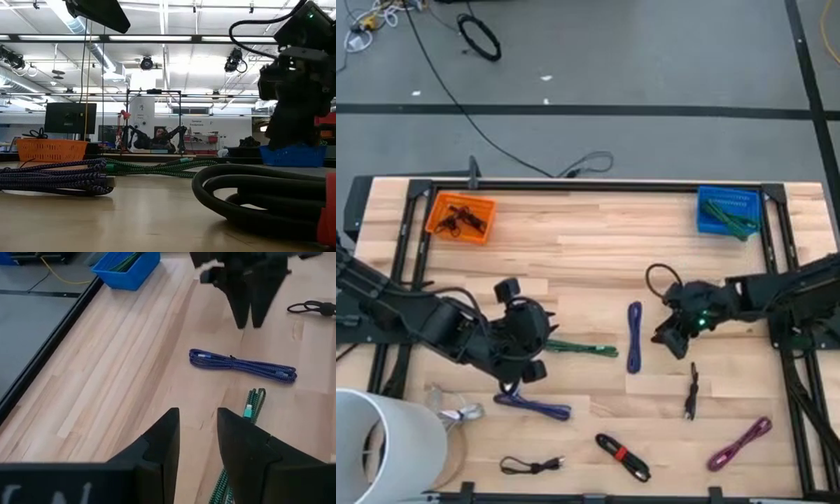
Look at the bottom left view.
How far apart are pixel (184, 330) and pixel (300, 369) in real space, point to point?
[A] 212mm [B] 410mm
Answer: A
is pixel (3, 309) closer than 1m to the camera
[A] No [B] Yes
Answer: A
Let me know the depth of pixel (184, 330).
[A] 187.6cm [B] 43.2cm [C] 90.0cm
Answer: B
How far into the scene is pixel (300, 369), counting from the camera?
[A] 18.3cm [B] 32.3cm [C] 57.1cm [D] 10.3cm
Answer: B
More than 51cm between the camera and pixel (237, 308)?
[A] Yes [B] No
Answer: B
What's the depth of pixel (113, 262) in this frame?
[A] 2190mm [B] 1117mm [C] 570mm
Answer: C
